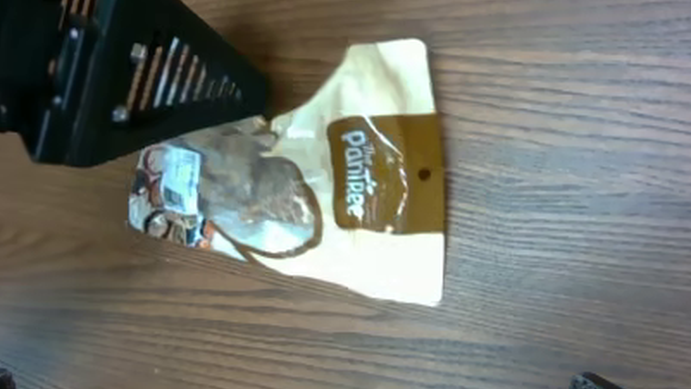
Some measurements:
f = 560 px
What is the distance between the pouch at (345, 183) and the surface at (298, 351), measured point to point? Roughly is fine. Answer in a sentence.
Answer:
From the pouch at (345, 183) to the surface at (298, 351) it is 0.12 m.
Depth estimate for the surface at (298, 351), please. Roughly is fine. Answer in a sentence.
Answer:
Looking through the camera, the surface at (298, 351) is about 0.37 m away.
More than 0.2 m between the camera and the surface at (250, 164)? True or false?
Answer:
True
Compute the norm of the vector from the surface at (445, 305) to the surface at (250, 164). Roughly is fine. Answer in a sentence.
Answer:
The straight-line distance between the surface at (445, 305) and the surface at (250, 164) is 0.15 m.
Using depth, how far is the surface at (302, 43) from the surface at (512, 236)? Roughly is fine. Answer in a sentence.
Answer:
The 3D distance between the surface at (302, 43) and the surface at (512, 236) comes to 0.18 m.
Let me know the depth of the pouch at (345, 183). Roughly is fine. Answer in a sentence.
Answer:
Along the camera's viewing axis, the pouch at (345, 183) is 0.33 m out.
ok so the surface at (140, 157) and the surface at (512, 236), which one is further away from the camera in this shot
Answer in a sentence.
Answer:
For the surface at (140, 157) versus the surface at (512, 236), the deeper object is the surface at (140, 157).
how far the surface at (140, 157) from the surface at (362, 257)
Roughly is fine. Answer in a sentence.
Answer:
In the real scene, the surface at (140, 157) and the surface at (362, 257) are separated by 0.18 m, point to point.
